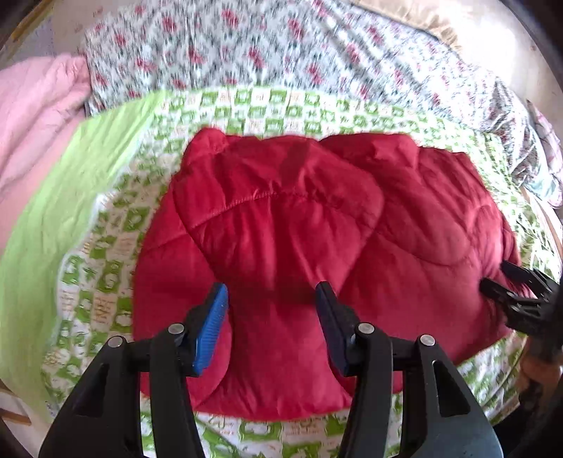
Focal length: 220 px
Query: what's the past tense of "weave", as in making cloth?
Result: wove
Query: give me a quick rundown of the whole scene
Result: A puffy red garment is spread out on a green-and-white patterned sheet. Floral fabric lies along the top, with plain pink and light green cloth on the left. A black gripper with blue on one finger reaches in from the bottom, and another black gripper is at the right edge.
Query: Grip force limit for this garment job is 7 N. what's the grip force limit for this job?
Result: The grip force limit is 7 N.
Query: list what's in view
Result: red puffy garment, patterned fabrics, pink and green cloth, black grippers
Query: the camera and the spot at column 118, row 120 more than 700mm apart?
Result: no
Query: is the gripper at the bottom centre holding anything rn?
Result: No, its jaws are open with nothing gripped between them.
